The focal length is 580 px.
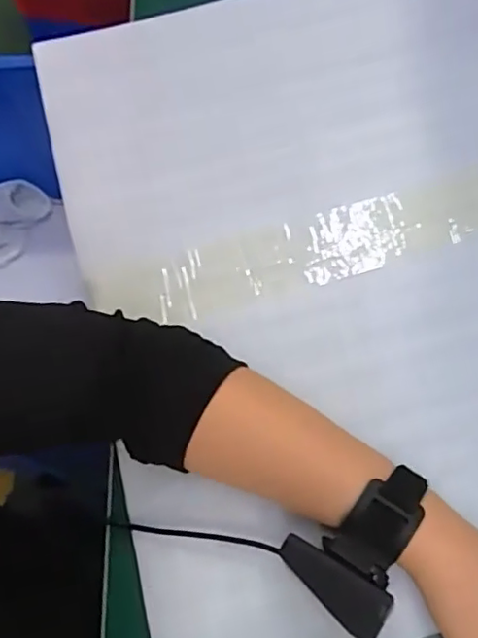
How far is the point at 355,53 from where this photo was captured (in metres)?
0.496

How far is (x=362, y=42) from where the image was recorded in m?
0.498

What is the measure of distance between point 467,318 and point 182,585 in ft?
0.839

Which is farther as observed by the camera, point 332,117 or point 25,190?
point 25,190

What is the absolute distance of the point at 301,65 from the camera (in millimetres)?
501

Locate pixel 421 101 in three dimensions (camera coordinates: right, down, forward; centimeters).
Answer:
(15.0, -17.2, 47.2)

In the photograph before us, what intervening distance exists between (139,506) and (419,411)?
19.1 cm

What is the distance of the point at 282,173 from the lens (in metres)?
0.466

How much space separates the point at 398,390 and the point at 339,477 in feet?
0.293

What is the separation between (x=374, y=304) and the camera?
1.330 ft

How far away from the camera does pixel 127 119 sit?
1.648 feet

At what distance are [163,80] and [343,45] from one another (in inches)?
5.86

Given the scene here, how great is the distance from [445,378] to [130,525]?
0.741ft

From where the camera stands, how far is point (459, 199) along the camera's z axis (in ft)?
1.395

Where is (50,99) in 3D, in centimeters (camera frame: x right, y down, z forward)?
(-14.3, -16.9, 52.5)

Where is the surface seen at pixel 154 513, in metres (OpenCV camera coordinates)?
(-0.051, 0.125, 0.371)

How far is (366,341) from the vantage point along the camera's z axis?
15.63 inches

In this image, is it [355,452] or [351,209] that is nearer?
[355,452]

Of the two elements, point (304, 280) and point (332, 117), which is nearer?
point (304, 280)

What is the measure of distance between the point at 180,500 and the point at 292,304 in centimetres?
15.2

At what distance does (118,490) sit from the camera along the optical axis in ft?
1.245

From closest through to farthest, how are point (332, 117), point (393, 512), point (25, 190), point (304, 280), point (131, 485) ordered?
1. point (393, 512)
2. point (131, 485)
3. point (304, 280)
4. point (332, 117)
5. point (25, 190)

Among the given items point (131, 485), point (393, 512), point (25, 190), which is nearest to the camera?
point (393, 512)
